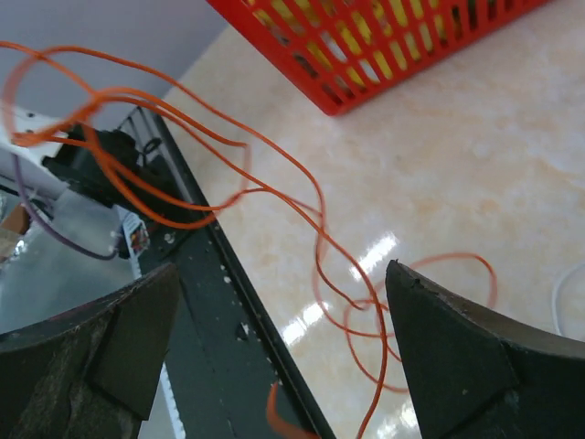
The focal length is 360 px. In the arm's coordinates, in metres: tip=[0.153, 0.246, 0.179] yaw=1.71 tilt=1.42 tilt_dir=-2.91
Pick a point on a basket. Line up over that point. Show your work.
Basket: pixel (344, 50)
Where the gripper would land: (401, 343)
Gap right in the image ≈ 0.010 m (as if seen from straight overhead; perspective puts the point's pixel left of the landing spot)
Gap up in the image ≈ 0.240 m
Image right, in the arm's axes = (cos(yaw), sin(yaw)) = (cos(1.71), sin(1.71)) = (-0.139, 0.990)
Image up, in the arm's axes = (-sin(yaw), cos(yaw)) = (-0.990, -0.139)
Move = gap right × image right + gap up × image up = 0.010 × (-0.139, 0.990) + 0.240 × (-0.990, -0.139) = (-0.239, -0.023) m
New position = tip + move = (0.153, 0.246) + (-0.239, -0.023) = (-0.086, 0.223) m
Distance to move = √((-0.239)² + (-0.023)²) = 0.240 m
Lined up before moving (within 0.02 m)? 0.240 ≥ 0.02, so no
